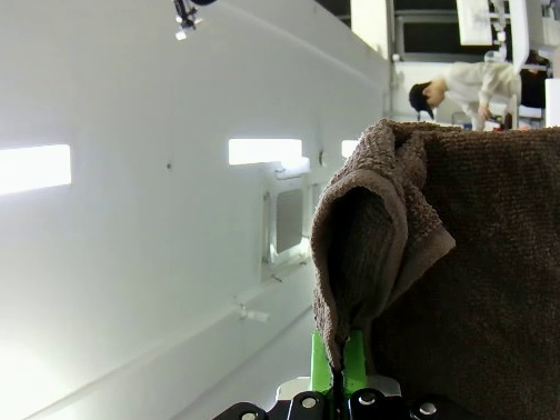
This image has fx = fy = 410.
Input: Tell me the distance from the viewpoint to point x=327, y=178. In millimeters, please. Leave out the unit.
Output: 3974
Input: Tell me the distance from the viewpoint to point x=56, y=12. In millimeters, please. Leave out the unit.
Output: 1431
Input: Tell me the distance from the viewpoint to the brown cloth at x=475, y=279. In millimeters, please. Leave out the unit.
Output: 124
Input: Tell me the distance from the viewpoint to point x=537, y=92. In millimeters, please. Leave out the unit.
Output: 1994
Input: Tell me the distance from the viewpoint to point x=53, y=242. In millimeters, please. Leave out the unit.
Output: 1537
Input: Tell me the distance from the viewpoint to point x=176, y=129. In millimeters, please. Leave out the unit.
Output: 2161
